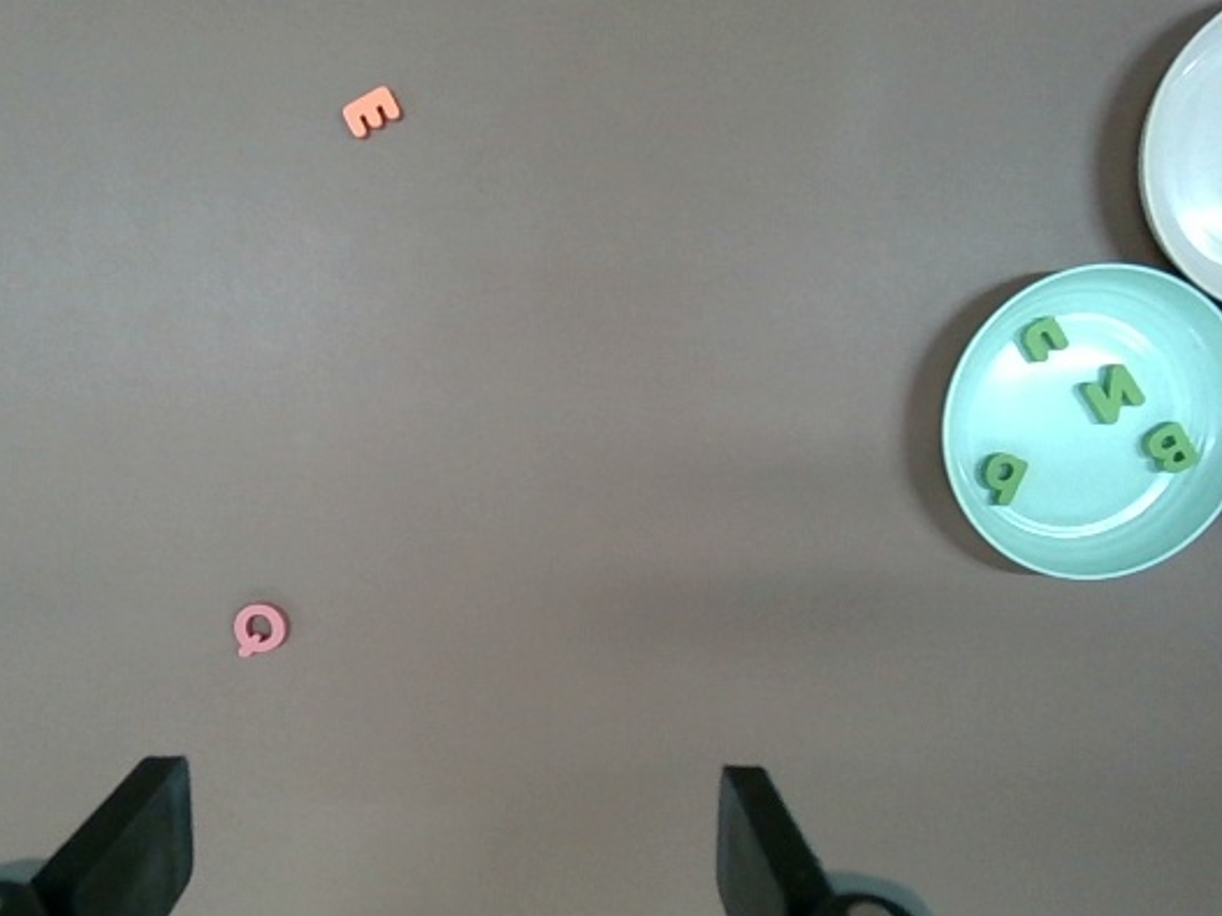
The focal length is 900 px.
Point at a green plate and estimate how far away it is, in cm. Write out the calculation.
Position in the image: (1086, 495)
Edges: (1094, 265), (1094, 578)
Apparent size = 578 − 265 = 313 px
Real size ≈ 19.9 cm
Distance = focal length × real size ÷ apparent size = 900 × 19.9 ÷ 313 = 57.2 cm
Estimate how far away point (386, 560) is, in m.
0.590
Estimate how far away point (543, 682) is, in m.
0.603
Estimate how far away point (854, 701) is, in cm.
60.8
